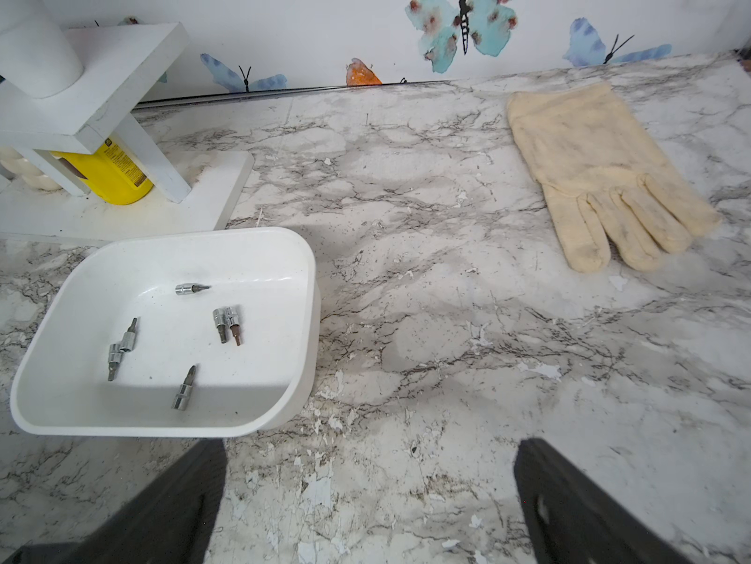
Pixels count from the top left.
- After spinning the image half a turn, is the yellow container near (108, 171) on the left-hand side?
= no
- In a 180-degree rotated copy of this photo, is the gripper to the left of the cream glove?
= no
